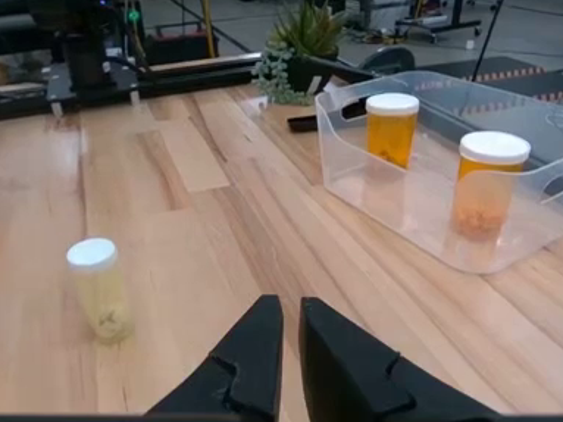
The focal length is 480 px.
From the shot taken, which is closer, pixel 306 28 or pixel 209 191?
pixel 209 191

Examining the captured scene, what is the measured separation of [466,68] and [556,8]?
2201 millimetres

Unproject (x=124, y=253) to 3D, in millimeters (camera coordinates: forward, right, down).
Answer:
(370, -126, 34)

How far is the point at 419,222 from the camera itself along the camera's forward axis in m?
0.364

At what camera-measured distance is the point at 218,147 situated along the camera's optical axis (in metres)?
0.545

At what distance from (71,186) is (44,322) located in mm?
204

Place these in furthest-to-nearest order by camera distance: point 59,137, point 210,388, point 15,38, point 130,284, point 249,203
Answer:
point 15,38
point 59,137
point 249,203
point 130,284
point 210,388

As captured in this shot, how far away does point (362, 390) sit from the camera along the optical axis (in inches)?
2.61

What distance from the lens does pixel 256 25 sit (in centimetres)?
440.6

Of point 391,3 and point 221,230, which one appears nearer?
point 221,230

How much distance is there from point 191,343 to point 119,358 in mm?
44

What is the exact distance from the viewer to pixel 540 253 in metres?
0.365

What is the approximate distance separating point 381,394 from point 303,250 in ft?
1.007

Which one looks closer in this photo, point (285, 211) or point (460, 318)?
point (460, 318)

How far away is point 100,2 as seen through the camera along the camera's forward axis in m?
0.635

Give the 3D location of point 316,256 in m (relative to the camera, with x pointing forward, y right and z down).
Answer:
(0.364, 0.026, 0.035)

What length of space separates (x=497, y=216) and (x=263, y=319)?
27.8 cm

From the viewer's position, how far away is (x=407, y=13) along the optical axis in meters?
4.869

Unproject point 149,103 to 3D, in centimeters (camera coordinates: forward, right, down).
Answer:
(68.9, -19.4, -15.6)

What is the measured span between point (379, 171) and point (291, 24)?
347 mm

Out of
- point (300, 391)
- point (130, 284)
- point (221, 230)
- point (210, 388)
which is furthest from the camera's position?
point (221, 230)

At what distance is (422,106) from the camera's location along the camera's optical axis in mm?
527

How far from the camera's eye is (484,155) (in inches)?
13.52
